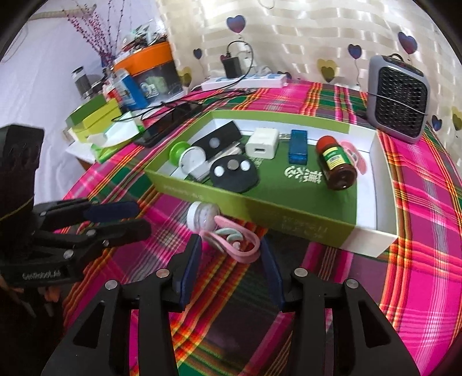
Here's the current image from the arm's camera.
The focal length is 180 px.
After a horizontal mirror of the image, is the black round remote found to the right or left of the brown jar? Return JSON.
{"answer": "right"}
If the black round remote and the brown jar swapped places, which one would move leftward in the picture, the black round remote or the brown jar? Return JSON.
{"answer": "the brown jar"}
If the gripper always grabs whichever remaining object is closest to the camera, would it grab the pink clip earlier than the white charger? Return JSON.
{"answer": "yes"}
Suppose a depth sensor's output is colored so far things are bright and near things are dark. Which of the white power strip or the pink clip shows up brighter? Return JSON.
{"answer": "the white power strip"}
